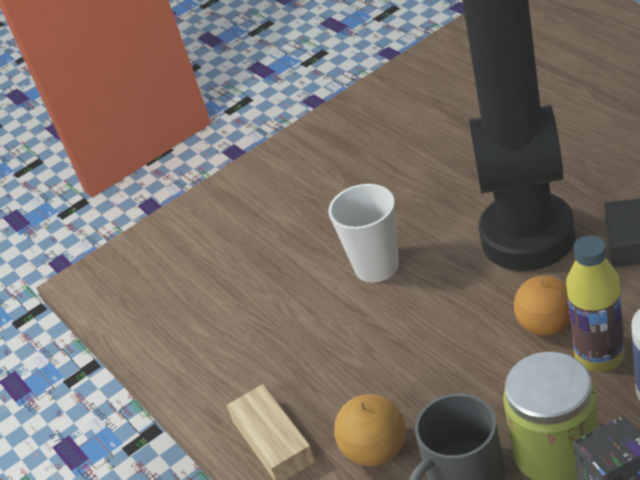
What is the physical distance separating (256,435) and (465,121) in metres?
0.58

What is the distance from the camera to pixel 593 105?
62.37 inches

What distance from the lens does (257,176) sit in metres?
1.63

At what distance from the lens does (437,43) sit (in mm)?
1770

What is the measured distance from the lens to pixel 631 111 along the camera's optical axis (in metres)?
1.56

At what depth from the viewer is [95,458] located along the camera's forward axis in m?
2.14

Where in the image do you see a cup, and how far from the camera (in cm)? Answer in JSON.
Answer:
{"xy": [371, 240], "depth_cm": 137.2}

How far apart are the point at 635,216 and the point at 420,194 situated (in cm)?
28.4

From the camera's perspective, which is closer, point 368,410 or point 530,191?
point 368,410

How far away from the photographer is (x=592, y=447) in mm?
953

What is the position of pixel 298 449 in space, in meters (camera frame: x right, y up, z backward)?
(-0.022, -0.215, -1.232)

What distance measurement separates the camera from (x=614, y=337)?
4.026 ft

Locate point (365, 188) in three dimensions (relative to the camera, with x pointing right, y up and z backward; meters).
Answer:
(0.053, 0.060, -1.411)

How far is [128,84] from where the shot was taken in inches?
103.86

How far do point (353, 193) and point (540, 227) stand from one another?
8.67 inches

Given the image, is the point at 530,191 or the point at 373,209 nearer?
the point at 530,191

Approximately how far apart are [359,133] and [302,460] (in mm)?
560

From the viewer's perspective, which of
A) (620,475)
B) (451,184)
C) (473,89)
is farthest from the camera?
(473,89)

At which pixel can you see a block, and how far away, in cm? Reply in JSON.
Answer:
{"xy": [270, 433], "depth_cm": 125.5}
